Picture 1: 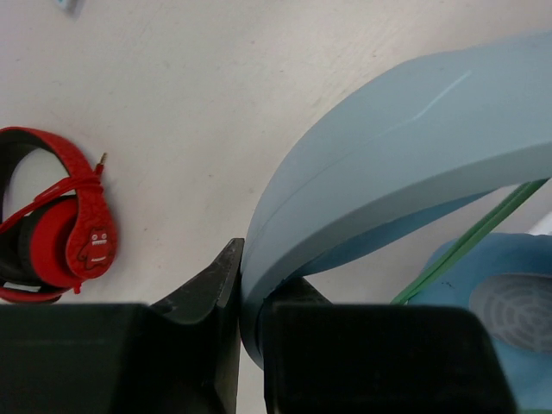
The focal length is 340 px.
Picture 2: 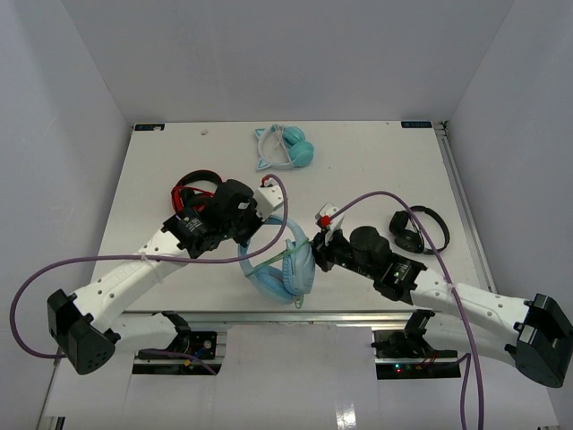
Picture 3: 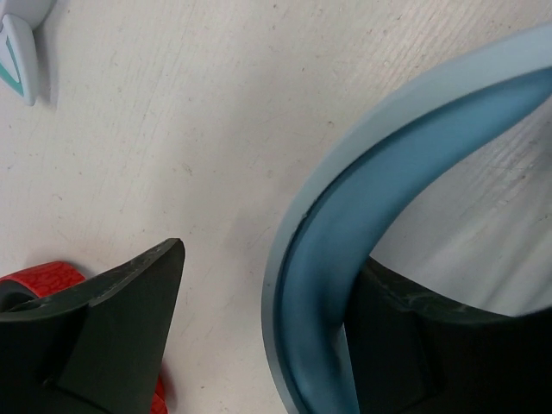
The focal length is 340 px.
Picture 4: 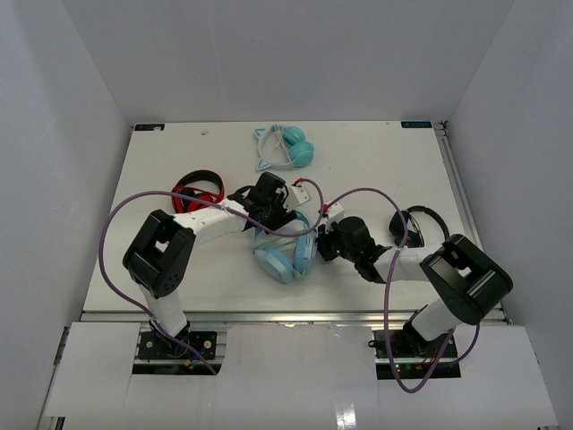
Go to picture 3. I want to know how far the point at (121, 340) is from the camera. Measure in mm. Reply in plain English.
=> In camera coordinates, the point at (121, 340) has a depth of 95 mm.
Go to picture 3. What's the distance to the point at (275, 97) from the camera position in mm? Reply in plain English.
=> The scene depth at the point at (275, 97) is 167 mm.
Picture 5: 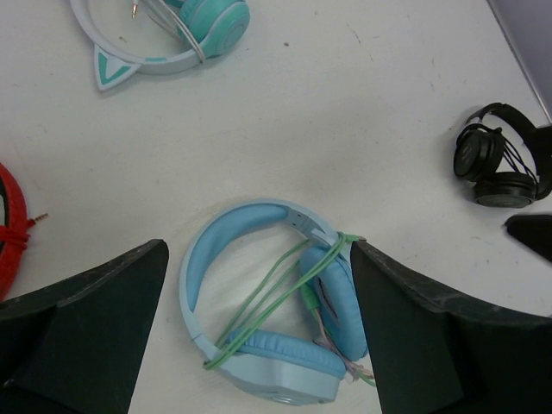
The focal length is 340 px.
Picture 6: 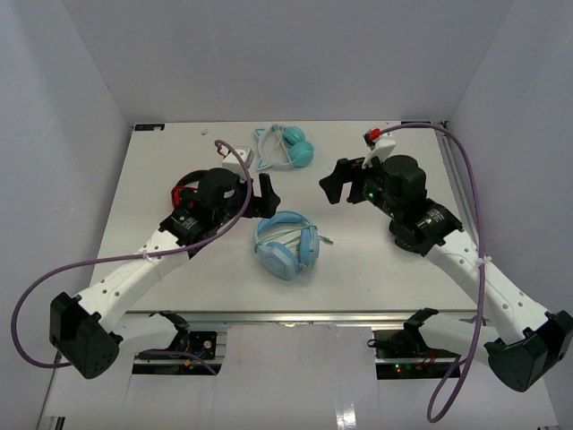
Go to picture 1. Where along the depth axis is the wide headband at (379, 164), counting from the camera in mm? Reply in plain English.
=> The estimated depth of the wide headband at (379, 164) from the camera is 68 mm.
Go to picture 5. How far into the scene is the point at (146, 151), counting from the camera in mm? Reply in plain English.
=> The point at (146, 151) lies at roughly 383 mm from the camera.
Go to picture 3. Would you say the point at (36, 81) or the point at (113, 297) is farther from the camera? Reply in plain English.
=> Of the point at (36, 81) and the point at (113, 297), the camera is farther from the point at (36, 81).
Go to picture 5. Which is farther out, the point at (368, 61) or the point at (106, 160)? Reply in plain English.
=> Out of the point at (368, 61) and the point at (106, 160), the one further from the camera is the point at (368, 61).
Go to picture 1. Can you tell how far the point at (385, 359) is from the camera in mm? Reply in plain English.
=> The range from the camera to the point at (385, 359) is 34 mm.
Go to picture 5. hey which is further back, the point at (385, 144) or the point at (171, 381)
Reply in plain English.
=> Comparing how far the point at (385, 144) and the point at (171, 381) are from the camera, the farther is the point at (385, 144).
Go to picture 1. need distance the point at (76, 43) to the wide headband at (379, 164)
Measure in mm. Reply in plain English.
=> The real-world distance between the point at (76, 43) and the wide headband at (379, 164) is approximately 399 mm.
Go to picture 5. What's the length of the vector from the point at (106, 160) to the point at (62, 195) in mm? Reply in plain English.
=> Measured in 3D, the distance from the point at (106, 160) to the point at (62, 195) is 57 mm.
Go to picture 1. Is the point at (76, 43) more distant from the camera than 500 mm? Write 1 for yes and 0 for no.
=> 0
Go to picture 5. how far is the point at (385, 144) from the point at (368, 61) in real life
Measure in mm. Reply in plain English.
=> Going straight from the point at (368, 61) to the point at (385, 144) covers 126 mm.
